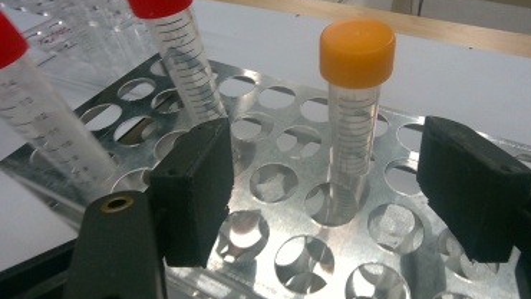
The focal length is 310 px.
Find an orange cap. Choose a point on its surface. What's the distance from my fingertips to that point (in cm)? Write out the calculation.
Where the fingertips would meet: at (328, 160), depth ≈ 11.2 cm
Orange cap: at (358, 39), depth ≈ 8.3 cm
Ahead = object depth - fingertip depth = 8.3 - 11.2 = -2.9 cm
Right of the fingertips ≈ 0.6 cm
Down from the fingertips ≈ -3.4 cm
Straight-line distance = √(ahead² + right² + down²) = √((-2.9)² + 0.6² + (-3.4)²) = 4.5 cm
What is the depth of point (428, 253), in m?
0.10
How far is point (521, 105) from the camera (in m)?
0.26
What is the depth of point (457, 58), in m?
0.32
